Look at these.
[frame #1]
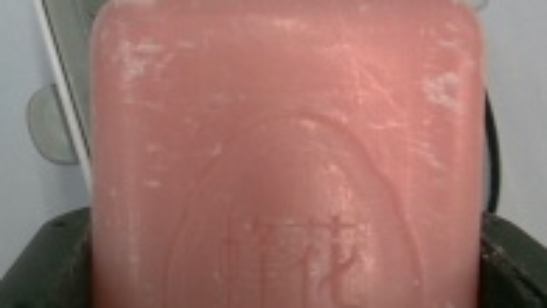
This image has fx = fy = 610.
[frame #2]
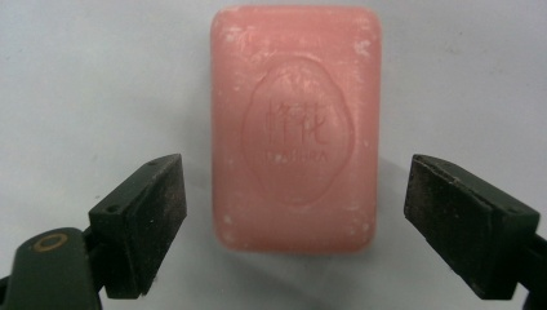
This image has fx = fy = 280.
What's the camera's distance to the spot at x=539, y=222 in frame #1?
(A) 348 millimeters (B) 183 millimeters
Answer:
(B)
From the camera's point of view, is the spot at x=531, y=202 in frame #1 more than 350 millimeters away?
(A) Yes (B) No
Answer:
(B)
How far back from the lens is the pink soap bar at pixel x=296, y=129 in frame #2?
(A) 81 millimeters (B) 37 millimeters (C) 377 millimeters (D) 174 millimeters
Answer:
(A)
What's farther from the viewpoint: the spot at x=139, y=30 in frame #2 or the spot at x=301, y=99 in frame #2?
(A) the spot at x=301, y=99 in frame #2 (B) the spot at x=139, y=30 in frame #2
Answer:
(B)
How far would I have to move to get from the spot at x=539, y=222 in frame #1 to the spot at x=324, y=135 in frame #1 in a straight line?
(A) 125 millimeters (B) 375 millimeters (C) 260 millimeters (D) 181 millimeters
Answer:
(A)
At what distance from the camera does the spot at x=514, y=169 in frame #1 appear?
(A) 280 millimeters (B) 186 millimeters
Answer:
(B)
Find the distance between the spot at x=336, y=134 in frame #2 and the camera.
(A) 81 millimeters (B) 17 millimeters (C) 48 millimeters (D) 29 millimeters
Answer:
(A)
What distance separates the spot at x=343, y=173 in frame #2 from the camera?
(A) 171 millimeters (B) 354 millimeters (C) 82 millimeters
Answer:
(C)
